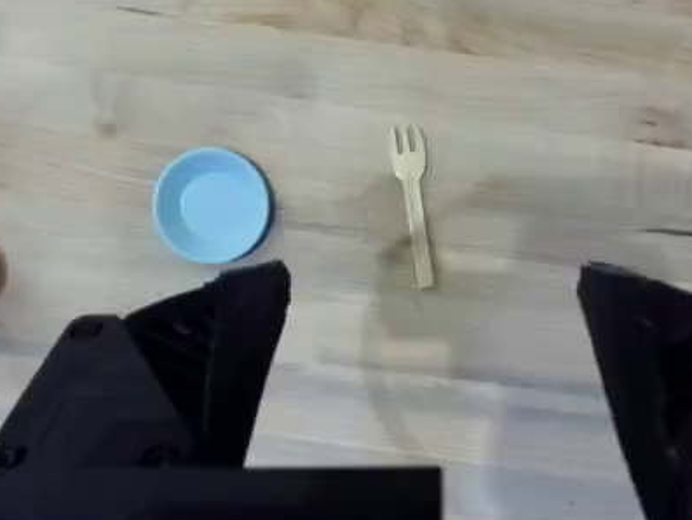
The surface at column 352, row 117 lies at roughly 17.4 in from the camera.
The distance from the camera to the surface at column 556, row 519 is 17.3 in.
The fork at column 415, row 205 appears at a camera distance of 17.1 in.
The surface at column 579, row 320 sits 16.8 in from the camera.
